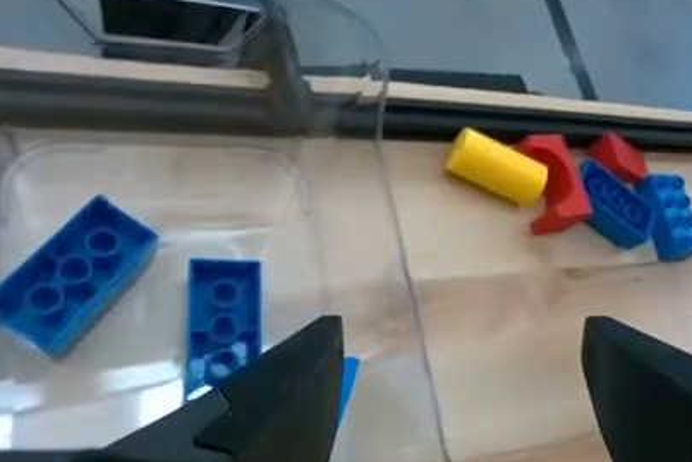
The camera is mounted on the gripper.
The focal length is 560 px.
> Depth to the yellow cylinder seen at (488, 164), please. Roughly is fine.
35 centimetres
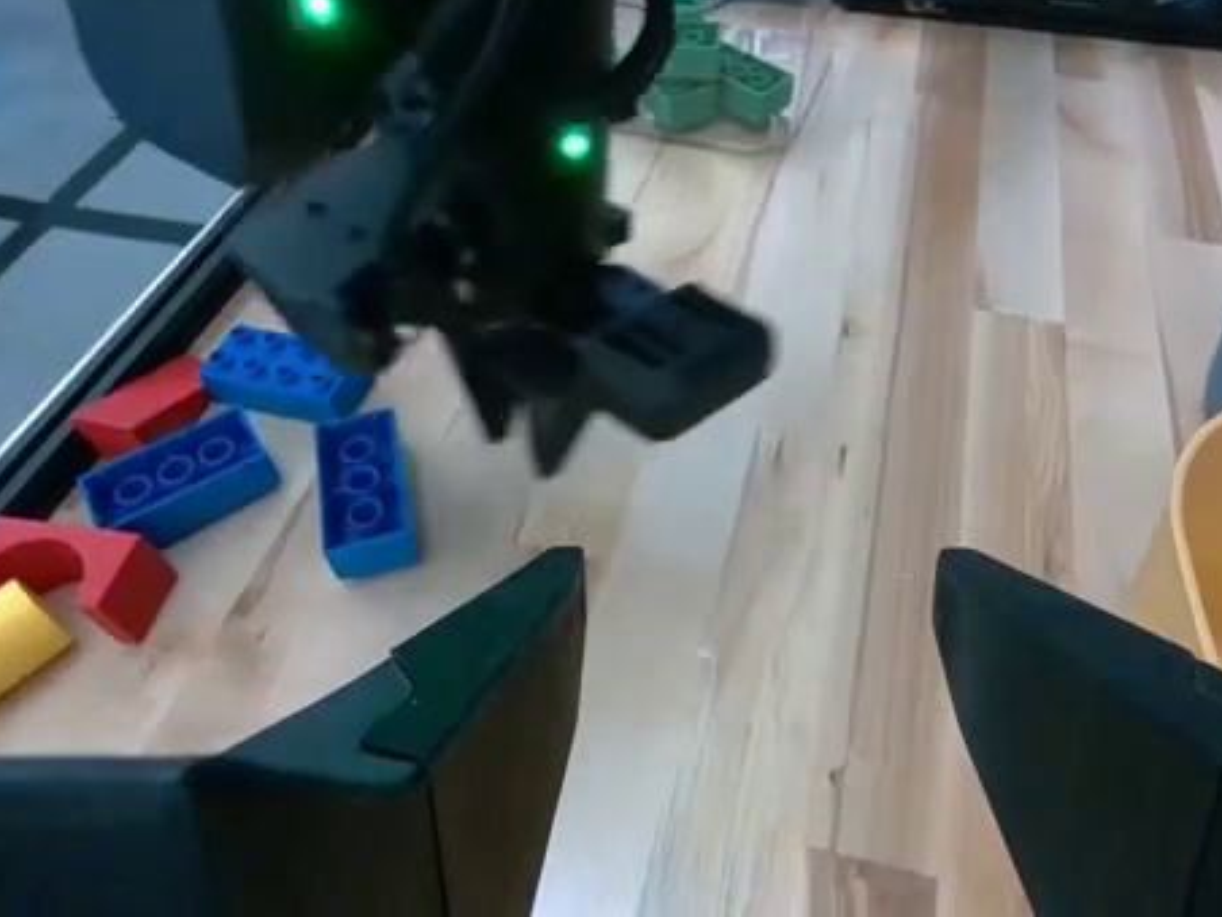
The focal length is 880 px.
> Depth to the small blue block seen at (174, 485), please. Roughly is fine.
33 centimetres
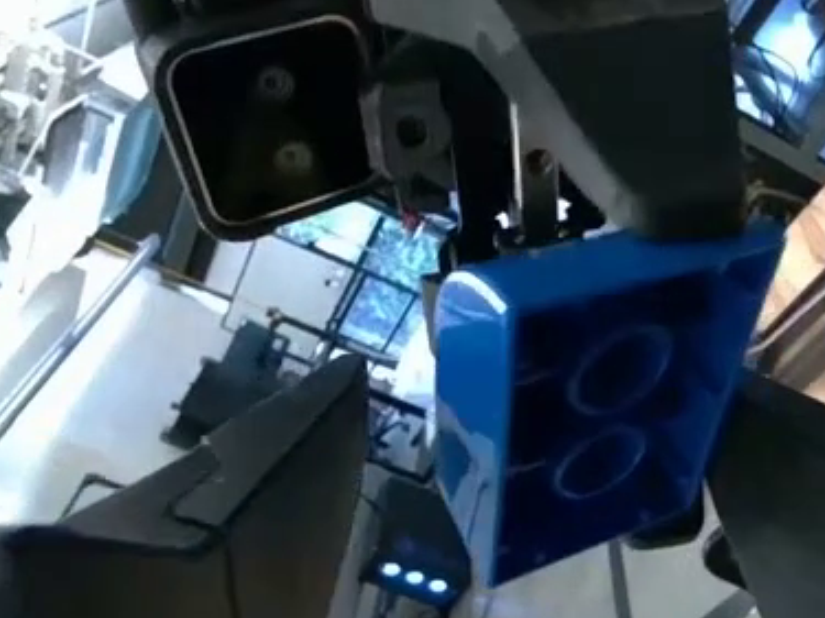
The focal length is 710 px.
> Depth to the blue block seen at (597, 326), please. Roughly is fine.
8 centimetres
